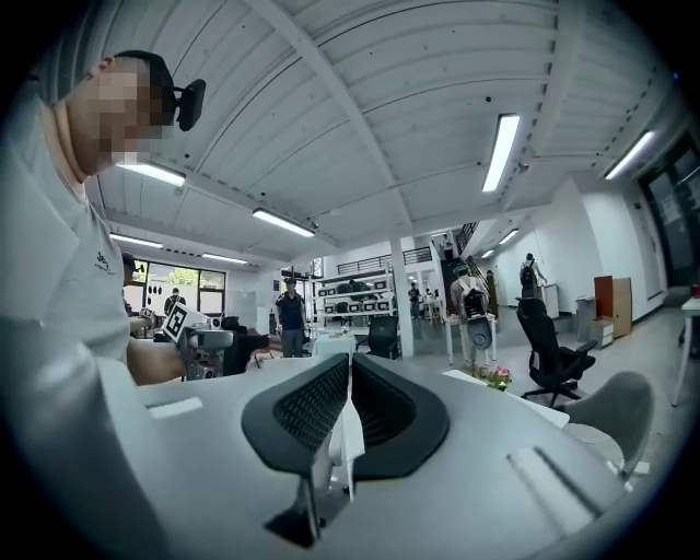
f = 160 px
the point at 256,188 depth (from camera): 2.0 m
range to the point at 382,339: 2.3 m
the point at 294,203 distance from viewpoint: 2.5 m
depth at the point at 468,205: 2.8 m
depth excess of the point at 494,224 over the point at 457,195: 0.7 m
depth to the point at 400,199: 2.4 m
